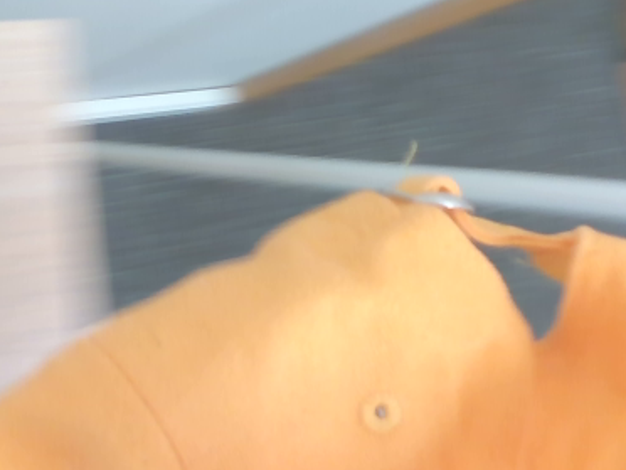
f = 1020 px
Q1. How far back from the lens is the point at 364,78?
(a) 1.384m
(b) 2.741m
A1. (a)

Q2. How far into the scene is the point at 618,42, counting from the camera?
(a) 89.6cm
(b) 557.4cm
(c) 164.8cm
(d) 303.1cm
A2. (c)

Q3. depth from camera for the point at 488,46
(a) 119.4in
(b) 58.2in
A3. (b)

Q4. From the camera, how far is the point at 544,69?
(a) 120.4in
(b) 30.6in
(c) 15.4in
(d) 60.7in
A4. (d)

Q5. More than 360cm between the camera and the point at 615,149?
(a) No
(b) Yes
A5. (a)

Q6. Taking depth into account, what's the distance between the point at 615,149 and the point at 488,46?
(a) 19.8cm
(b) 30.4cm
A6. (b)

